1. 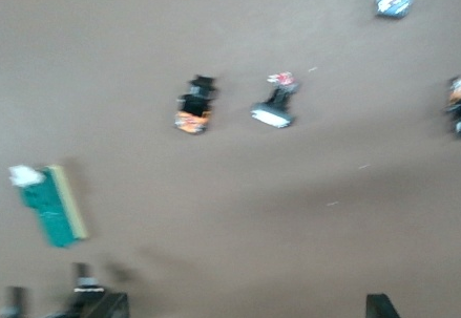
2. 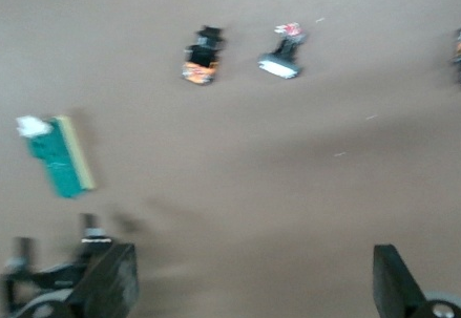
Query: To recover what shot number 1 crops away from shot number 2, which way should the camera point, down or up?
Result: down
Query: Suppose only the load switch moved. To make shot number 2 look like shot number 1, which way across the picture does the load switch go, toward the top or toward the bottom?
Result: toward the bottom
